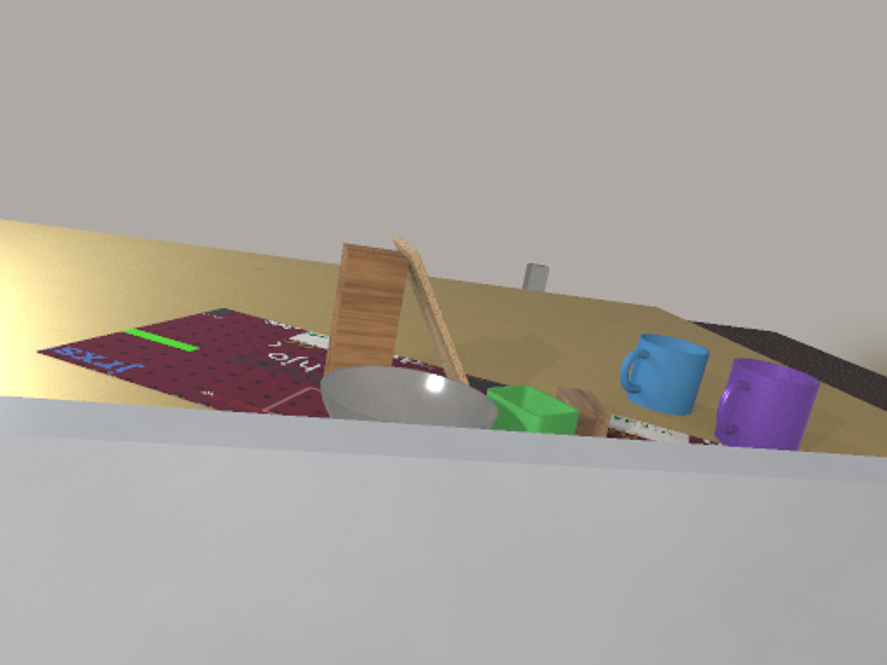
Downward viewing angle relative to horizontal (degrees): 14°
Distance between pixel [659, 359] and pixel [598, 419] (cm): 16.7cm
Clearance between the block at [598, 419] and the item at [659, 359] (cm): 8.3cm
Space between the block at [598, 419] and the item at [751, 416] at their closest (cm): 11.6cm
